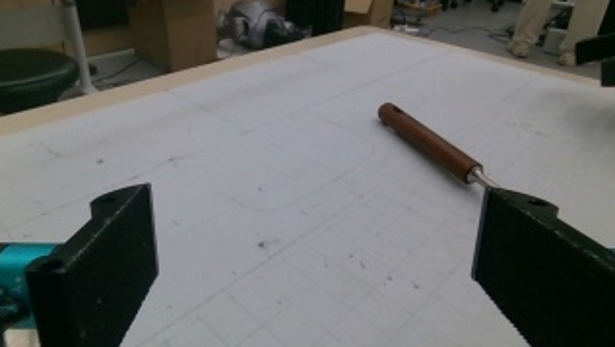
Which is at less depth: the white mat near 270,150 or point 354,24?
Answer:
the white mat near 270,150
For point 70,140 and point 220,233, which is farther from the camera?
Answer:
point 70,140
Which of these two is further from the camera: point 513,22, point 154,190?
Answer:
point 513,22
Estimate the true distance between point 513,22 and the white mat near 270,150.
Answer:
about 453.3 centimetres
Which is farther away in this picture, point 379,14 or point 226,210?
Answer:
point 379,14
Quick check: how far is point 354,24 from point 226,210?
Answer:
about 276.0 centimetres
